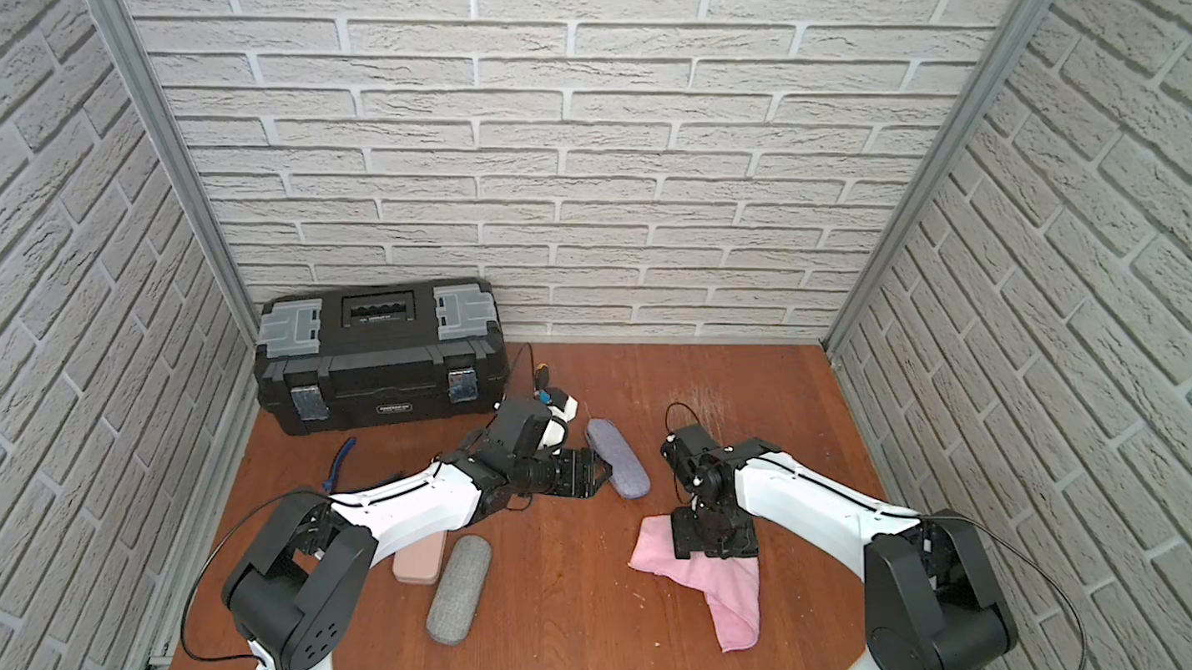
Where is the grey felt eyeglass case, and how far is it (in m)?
(461, 585), 0.872 m
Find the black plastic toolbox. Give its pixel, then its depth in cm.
(350, 361), 97.2 cm
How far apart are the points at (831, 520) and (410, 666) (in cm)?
58.2
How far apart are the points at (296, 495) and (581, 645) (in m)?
0.518
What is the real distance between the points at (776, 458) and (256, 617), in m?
0.526
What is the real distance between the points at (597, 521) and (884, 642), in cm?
51.3
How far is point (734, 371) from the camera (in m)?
1.190
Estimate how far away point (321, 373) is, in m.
0.955
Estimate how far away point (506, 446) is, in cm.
71.5
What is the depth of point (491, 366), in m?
0.999
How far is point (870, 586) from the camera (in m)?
0.490
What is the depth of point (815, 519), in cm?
56.3
